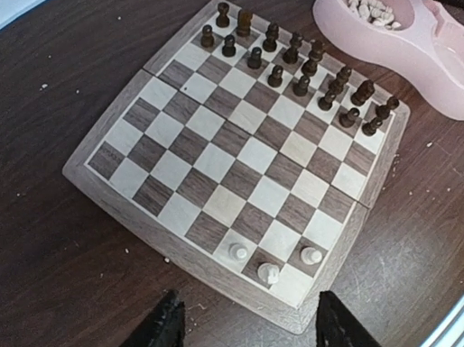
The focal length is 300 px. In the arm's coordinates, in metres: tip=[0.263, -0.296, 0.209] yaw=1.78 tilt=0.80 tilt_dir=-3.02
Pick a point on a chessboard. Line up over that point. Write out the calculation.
Chessboard: pixel (208, 159)
Going straight down, the gripper lands at: (234, 279)
Gap right in the picture ≈ -0.026 m
Gap up in the picture ≈ 0.112 m
Picture right, in the arm's axes = (cos(yaw), sin(yaw)) = (cos(1.78), sin(1.78)) = (-0.208, 0.978)
Picture up, in the arm's axes = (-sin(yaw), cos(yaw)) = (-0.978, -0.208)
Move = gap right · picture right + gap up · picture up = -0.026 · (-0.208, 0.978) + 0.112 · (-0.978, -0.208) = (-0.104, -0.049) m
Target = tip + move = (0.263, -0.296) + (-0.104, -0.049) = (0.159, -0.345) m
Distance to move = √((-0.104)² + (-0.049)²) = 0.115 m
Lined up to begin with (within 0.02 m)? 0.115 ≥ 0.02, so no
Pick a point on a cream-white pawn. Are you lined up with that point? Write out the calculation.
Cream-white pawn: pixel (238, 252)
Going straight down, the gripper lands at: (234, 279)
Gap right in the picture ≈ 0.003 m
Gap up in the picture ≈ 0.025 m
Picture right, in the arm's axes = (cos(yaw), sin(yaw)) = (cos(1.78), sin(1.78)) = (-0.208, 0.978)
Picture up, in the arm's axes = (-sin(yaw), cos(yaw)) = (-0.978, -0.208)
Move = gap right · picture right + gap up · picture up = 0.003 · (-0.208, 0.978) + 0.025 · (-0.978, -0.208) = (-0.025, -0.002) m
Target = tip + move = (0.263, -0.296) + (-0.025, -0.002) = (0.238, -0.298) m
Distance to move = √((-0.025)² + (-0.002)²) = 0.025 m
Lined up (within 0.02 m)? 0.025 ≥ 0.02, so no
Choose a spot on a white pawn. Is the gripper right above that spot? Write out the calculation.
White pawn: pixel (310, 256)
Going straight down, the gripper lands at: (234, 279)
Gap right in the picture ≈ 0.065 m
Gap up in the picture ≈ 0.020 m
Picture right, in the arm's axes = (cos(yaw), sin(yaw)) = (cos(1.78), sin(1.78)) = (-0.208, 0.978)
Picture up, in the arm's axes = (-sin(yaw), cos(yaw)) = (-0.978, -0.208)
Move = gap right · picture right + gap up · picture up = 0.065 · (-0.208, 0.978) + 0.020 · (-0.978, -0.208) = (-0.033, 0.059) m
Target = tip + move = (0.263, -0.296) + (-0.033, 0.059) = (0.230, -0.237) m
Distance to move = √((-0.033)² + 0.059²) = 0.068 m
Lined up (within 0.02 m)? 0.068 ≥ 0.02, so no
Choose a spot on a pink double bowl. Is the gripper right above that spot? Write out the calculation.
Pink double bowl: pixel (433, 51)
Going straight down, the gripper lands at: (234, 279)
Gap right in the picture ≈ 0.257 m
Gap up in the picture ≈ 0.261 m
Picture right, in the arm's axes = (cos(yaw), sin(yaw)) = (cos(1.78), sin(1.78)) = (-0.208, 0.978)
Picture up, in the arm's axes = (-sin(yaw), cos(yaw)) = (-0.978, -0.208)
Move = gap right · picture right + gap up · picture up = 0.257 · (-0.208, 0.978) + 0.261 · (-0.978, -0.208) = (-0.309, 0.197) m
Target = tip + move = (0.263, -0.296) + (-0.309, 0.197) = (-0.046, -0.099) m
Distance to move = √((-0.309)² + 0.197²) = 0.366 m
Lined up (within 0.02 m)? 0.366 ≥ 0.02, so no
